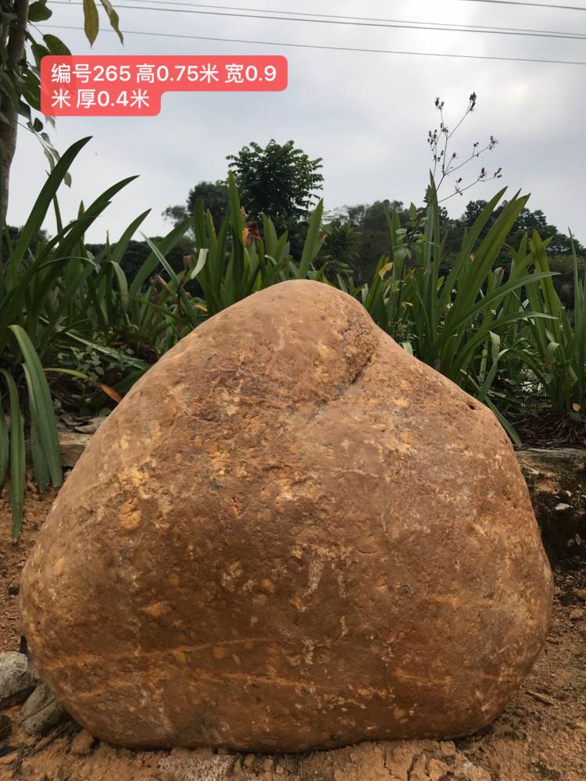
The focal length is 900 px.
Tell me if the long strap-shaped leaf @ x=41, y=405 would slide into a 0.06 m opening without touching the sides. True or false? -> true
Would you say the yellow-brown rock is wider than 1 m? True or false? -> false
